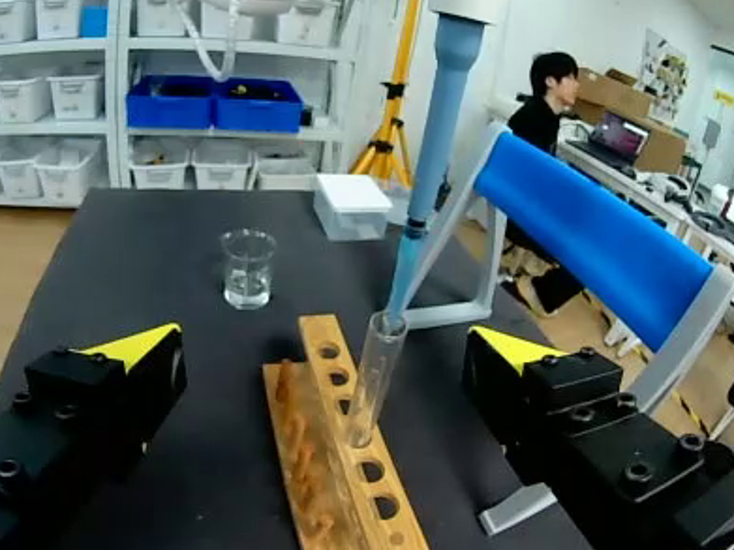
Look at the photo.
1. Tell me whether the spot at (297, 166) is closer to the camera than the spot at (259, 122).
no
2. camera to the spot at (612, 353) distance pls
around 5.5 feet
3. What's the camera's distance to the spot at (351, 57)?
around 5.6 feet
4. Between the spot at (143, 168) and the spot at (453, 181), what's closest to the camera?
the spot at (143, 168)
